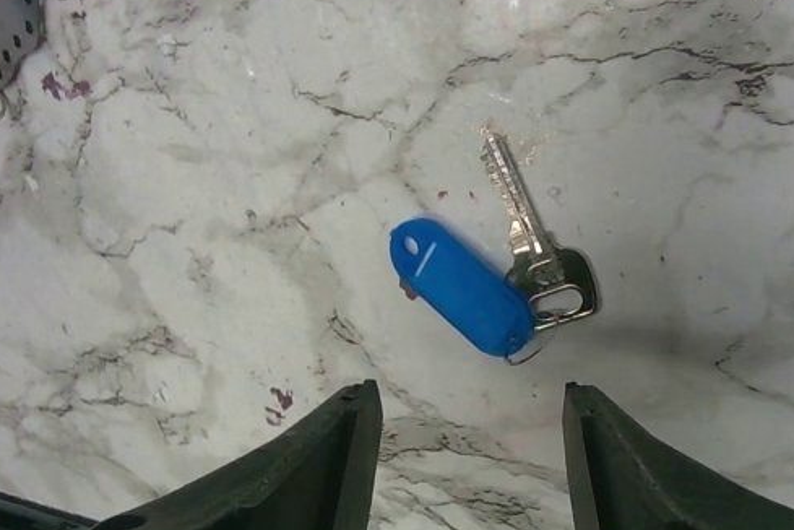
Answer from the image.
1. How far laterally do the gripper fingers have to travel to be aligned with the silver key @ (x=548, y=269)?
2.0 cm to the right.
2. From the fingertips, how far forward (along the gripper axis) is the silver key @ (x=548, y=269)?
3.7 cm.
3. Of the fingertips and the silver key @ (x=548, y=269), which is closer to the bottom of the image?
The fingertips.
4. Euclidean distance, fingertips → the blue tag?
4.8 cm.
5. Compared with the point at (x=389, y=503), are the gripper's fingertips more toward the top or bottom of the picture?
Top.
